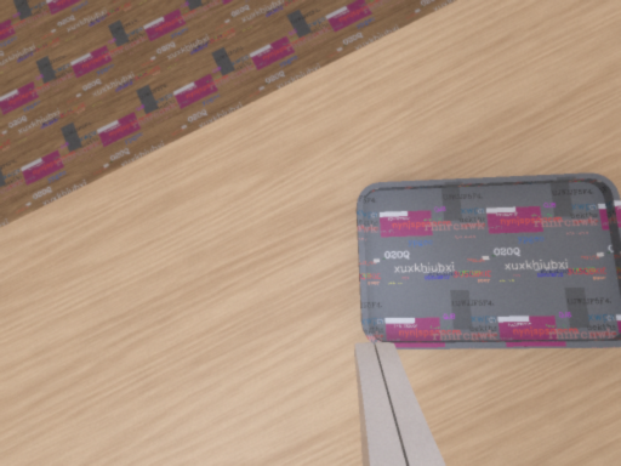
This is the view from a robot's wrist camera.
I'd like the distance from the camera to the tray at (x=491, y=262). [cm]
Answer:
24.9 cm
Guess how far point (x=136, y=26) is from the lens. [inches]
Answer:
44.7 in
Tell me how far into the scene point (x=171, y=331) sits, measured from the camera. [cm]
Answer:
26.3 cm
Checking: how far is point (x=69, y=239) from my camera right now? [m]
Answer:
0.282 m
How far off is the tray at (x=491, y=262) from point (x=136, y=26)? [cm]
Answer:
135.0 cm
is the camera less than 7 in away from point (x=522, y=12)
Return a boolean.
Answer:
False
